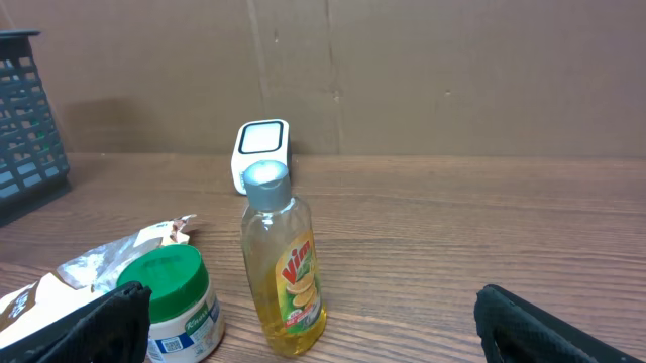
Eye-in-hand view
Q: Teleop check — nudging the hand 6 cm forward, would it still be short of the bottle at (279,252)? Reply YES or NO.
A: YES.
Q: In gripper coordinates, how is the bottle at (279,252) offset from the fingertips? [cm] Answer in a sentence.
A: You'd move 2.9 cm left, 6.9 cm down and 11.3 cm forward.
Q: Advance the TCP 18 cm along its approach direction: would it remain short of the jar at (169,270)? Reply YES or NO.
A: NO.
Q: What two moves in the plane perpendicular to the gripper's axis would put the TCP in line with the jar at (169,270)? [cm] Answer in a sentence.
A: The in-plane displacement from the gripper axis to the jar at (169,270) amounts to 12.1 cm left and 10.3 cm down.
